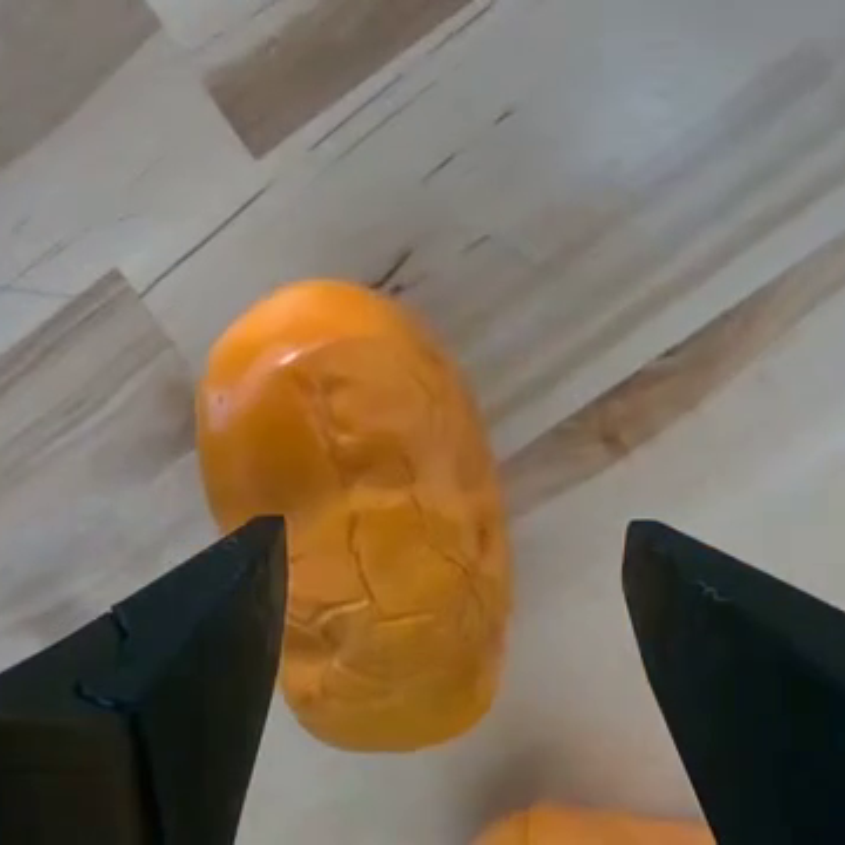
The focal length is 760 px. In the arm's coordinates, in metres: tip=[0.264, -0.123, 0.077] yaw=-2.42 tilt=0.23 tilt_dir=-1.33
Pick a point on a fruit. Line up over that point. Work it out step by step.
Fruit: at (339, 423)
Going straight down, the gripper lands at: (430, 525)
Error right in the picture ≈ -0.016 m
Error up in the picture ≈ 0.018 m
Picture right, in the arm's axes = (cos(yaw), sin(yaw)) = (cos(-2.42), sin(-2.42)) = (-0.751, -0.661)
Picture up, in the arm's axes = (-sin(yaw), cos(yaw)) = (0.661, -0.751)
Move = error right × picture right + error up × picture up = -0.016 × (-0.751, -0.661) + 0.018 × (0.661, -0.751) = (0.024, -0.003) m
New position = tip + move = (0.264, -0.123) + (0.024, -0.003) = (0.288, -0.126) m
Length of the move = √(0.024² + (-0.003)²) = 0.024 m
Lined up already (within 0.02 m)? 0.024 ≥ 0.02, so no
